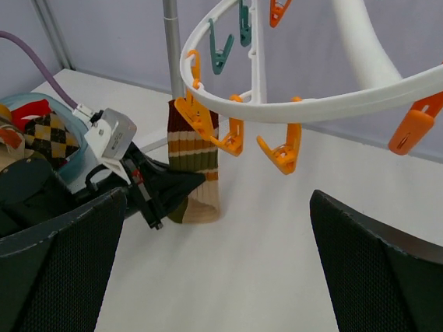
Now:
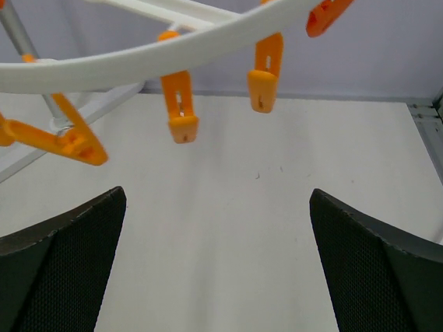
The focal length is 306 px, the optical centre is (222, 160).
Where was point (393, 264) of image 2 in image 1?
on the gripper
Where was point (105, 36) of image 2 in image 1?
[230, 59]
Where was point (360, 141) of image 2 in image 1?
out of view
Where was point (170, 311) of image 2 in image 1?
[241, 308]
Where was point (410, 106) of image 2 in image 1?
out of view
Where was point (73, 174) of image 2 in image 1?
hidden
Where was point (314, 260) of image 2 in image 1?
hidden
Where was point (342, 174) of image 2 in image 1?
[424, 234]
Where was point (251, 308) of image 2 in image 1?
[311, 329]
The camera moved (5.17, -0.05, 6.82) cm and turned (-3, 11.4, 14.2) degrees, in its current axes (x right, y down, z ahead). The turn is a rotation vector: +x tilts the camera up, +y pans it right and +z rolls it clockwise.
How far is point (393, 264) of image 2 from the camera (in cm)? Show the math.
Same point in image 1: it moves with the camera, so can't triangulate
Depth by eye ~ 7.8 cm
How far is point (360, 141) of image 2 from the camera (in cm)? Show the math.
Same point in image 1: out of view, so can't triangulate
Depth by eye ~ 53.9 cm
